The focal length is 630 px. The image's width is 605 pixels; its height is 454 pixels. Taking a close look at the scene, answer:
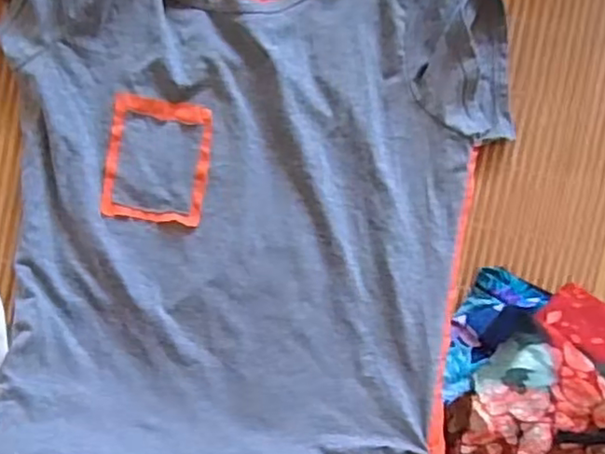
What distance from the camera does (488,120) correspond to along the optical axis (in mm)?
568

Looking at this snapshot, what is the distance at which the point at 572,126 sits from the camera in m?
0.583

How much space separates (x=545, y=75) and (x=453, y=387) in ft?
0.924

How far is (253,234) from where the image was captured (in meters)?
0.548

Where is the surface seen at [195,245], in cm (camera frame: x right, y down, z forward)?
(-9.4, 1.7, 54.1)

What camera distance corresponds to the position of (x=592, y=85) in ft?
1.924

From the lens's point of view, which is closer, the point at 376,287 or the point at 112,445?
the point at 112,445

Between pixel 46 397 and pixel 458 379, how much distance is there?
34.0 cm

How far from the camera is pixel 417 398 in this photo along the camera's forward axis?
521 mm

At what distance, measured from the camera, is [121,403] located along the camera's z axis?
52.2 centimetres

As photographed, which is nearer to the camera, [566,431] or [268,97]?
[566,431]

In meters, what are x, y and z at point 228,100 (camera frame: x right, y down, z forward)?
(-0.065, -0.107, 0.546)

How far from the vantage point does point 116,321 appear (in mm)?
531

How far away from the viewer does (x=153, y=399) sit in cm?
53.3

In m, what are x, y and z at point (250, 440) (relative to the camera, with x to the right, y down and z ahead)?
(-0.046, 0.184, 0.529)

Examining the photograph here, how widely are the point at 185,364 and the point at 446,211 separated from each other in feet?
0.856

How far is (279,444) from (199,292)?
5.80 inches

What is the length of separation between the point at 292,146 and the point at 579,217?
0.263m

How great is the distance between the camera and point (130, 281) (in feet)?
1.715

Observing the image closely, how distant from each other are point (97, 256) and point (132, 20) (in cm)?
20.5

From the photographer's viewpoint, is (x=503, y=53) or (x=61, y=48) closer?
(x=61, y=48)
